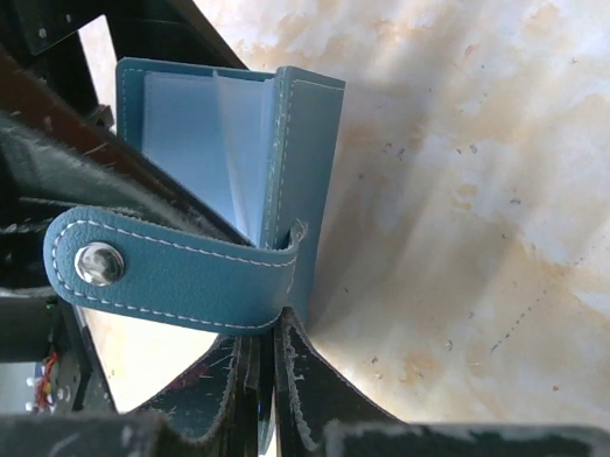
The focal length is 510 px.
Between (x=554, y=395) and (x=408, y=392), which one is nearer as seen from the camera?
(x=554, y=395)

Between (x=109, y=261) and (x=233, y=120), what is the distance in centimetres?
8.5

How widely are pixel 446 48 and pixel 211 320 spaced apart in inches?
4.73

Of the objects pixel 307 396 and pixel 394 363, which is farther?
pixel 394 363

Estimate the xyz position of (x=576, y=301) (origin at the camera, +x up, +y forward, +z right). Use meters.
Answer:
(-0.019, 0.131, 0.069)

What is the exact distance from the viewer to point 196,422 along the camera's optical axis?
0.068 meters

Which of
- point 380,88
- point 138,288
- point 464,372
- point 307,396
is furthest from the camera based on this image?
point 380,88

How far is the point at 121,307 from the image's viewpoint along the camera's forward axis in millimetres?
105

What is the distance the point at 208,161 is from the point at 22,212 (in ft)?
0.204

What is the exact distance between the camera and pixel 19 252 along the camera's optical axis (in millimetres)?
145

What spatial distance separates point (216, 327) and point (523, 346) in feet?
0.280

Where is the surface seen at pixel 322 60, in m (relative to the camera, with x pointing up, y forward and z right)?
(0.072, 0.218, 0.007)

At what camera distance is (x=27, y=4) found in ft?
0.492

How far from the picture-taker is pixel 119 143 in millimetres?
130

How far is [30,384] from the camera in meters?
0.540

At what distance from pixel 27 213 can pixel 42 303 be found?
0.370 meters

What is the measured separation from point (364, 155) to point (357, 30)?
52 millimetres

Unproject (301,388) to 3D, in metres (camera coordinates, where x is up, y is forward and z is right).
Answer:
(-0.027, 0.085, -0.001)

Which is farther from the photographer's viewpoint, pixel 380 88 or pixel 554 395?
pixel 380 88

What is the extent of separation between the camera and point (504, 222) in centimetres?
14.8

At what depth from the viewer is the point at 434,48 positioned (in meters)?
0.174

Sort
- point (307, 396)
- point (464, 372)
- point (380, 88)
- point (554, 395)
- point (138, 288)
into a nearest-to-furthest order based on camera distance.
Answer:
point (307, 396) < point (138, 288) < point (554, 395) < point (464, 372) < point (380, 88)

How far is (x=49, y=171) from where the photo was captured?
0.427 ft
